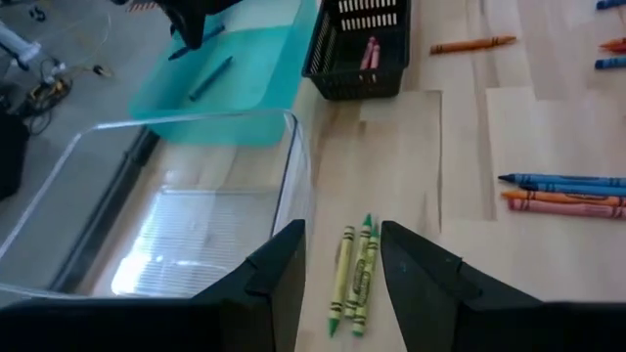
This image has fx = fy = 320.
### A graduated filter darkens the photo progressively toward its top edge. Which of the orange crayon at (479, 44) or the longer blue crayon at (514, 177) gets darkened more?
the orange crayon

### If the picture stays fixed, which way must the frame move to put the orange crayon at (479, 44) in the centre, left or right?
right

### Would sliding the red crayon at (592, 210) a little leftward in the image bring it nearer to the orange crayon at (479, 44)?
yes

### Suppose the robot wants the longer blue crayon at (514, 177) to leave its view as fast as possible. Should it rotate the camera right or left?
left

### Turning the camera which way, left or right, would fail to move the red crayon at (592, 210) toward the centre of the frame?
left

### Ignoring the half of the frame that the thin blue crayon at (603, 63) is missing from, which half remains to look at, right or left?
right

